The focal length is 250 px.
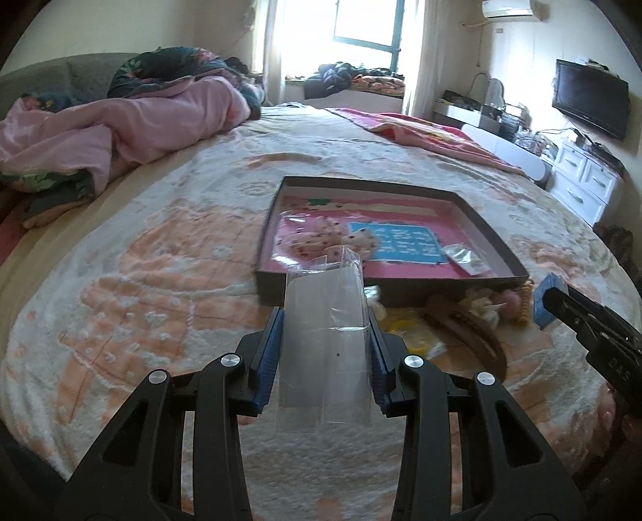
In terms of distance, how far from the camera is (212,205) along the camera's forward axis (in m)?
0.36

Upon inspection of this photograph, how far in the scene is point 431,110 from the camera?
2419 millimetres

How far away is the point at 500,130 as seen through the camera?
1748 millimetres

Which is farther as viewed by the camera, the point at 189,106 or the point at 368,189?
the point at 189,106

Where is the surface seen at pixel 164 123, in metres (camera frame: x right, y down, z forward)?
(-0.420, -0.358, 0.500)

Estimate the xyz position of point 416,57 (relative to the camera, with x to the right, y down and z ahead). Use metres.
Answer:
(1.103, -2.268, 1.984)

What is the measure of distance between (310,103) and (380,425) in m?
2.89

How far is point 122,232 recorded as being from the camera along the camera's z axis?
28.3 centimetres

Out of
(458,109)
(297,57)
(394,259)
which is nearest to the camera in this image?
(394,259)

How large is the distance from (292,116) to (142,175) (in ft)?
2.97

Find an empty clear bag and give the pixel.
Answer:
(325,356)

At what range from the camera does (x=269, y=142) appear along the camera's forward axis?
657 mm

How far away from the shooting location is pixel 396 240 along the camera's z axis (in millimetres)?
307

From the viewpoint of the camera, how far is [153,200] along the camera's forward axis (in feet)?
1.18

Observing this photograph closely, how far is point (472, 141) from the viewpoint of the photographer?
1272mm

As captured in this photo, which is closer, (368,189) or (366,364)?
(366,364)

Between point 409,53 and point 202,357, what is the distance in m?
3.38

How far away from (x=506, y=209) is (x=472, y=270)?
37.0cm
